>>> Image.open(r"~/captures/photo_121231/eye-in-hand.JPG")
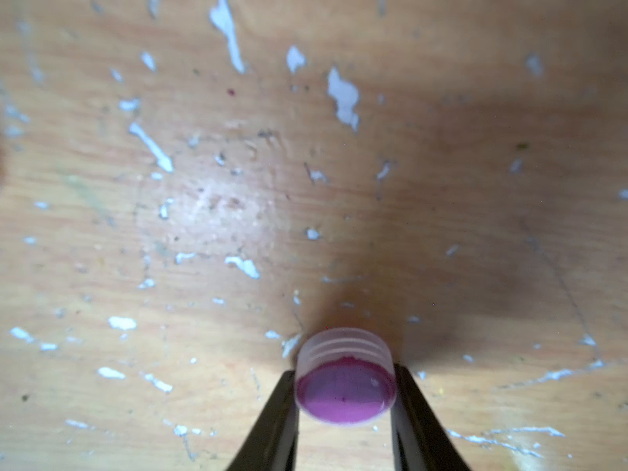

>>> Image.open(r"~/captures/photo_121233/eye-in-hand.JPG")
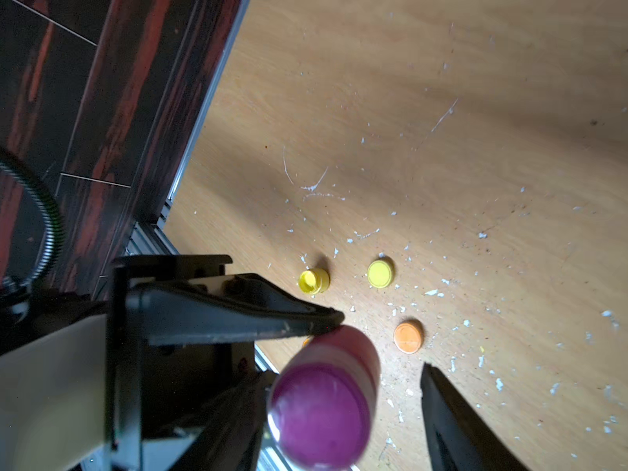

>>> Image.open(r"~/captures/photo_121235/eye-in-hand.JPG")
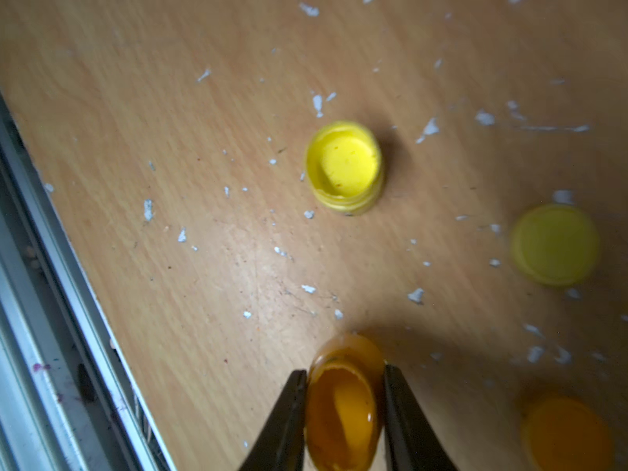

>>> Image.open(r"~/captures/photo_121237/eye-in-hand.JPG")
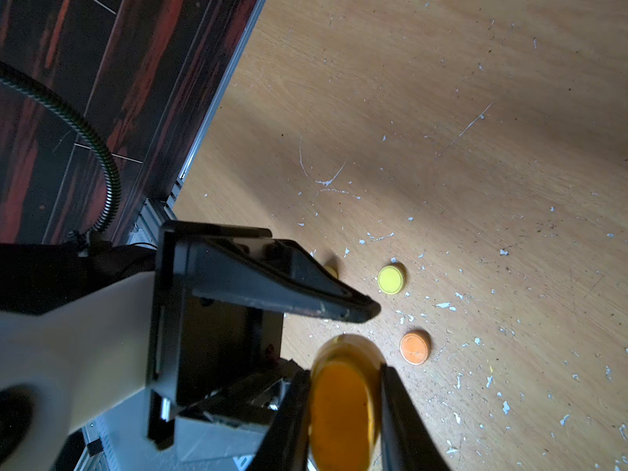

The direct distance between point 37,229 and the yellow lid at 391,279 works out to 69.8 centimetres.
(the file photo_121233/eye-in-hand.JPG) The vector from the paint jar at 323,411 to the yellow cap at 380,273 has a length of 25.8 centimetres.
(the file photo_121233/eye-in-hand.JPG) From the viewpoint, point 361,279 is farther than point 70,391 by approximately 23.8 centimetres.
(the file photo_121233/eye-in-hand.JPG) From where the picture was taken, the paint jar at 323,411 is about 7.7 centimetres away.
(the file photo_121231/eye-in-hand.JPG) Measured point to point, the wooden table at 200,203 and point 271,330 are 4.4 centimetres apart.
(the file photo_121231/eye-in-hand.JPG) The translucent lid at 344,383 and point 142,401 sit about 9.0 centimetres from each other.
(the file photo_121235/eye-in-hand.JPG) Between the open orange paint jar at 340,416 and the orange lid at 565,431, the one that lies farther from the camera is the orange lid.
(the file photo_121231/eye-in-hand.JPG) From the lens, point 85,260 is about 8.1 centimetres away.
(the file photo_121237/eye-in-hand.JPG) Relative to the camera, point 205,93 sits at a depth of 62.1 centimetres.
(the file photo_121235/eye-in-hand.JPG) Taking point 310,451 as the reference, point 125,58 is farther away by 8.5 centimetres.
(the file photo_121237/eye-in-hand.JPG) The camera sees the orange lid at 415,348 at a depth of 29.0 centimetres.
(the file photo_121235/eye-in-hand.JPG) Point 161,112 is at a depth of 15.8 centimetres.
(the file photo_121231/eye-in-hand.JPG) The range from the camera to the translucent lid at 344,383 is 7.8 centimetres.
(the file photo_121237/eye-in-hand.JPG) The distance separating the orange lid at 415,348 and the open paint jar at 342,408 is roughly 24.5 centimetres.
